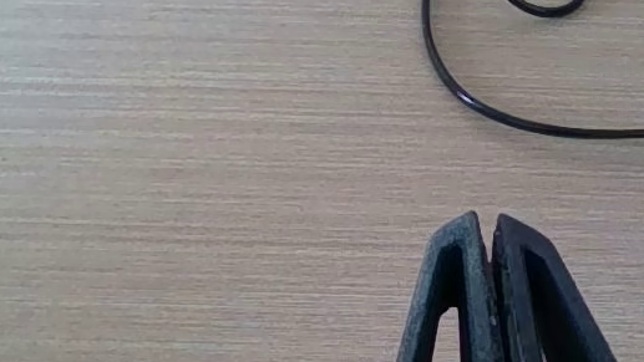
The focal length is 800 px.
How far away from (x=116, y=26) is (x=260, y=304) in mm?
147

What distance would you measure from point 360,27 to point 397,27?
0.051 ft

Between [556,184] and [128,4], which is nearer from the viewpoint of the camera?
[556,184]

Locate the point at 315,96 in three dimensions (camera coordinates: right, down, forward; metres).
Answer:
(-0.002, -0.032, 0.320)

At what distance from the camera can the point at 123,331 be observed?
26.8cm

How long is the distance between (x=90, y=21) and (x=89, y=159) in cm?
7.3

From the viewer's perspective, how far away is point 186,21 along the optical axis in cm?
35.1

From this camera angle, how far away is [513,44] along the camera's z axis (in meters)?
0.330

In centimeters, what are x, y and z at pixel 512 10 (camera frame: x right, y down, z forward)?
(8.1, -7.2, 34.1)

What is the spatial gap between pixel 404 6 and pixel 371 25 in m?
0.017

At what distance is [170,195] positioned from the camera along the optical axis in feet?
0.979

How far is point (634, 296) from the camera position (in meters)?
0.259

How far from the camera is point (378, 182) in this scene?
294mm

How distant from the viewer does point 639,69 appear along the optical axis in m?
0.317

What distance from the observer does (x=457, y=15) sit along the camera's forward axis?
1.121 ft

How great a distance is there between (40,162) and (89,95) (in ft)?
0.114

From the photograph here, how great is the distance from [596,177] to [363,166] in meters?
0.086

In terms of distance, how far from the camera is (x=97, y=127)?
0.320 meters

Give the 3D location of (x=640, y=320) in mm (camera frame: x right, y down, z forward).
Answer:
(106, 46, 254)
